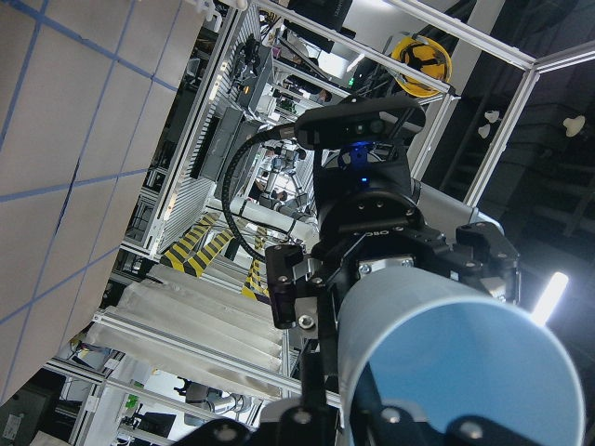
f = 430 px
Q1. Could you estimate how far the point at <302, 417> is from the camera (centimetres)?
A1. 11.2 centimetres

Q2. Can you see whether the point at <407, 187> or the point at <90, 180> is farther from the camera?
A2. The point at <90, 180>

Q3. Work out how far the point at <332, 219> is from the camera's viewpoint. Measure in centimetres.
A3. 27.3 centimetres

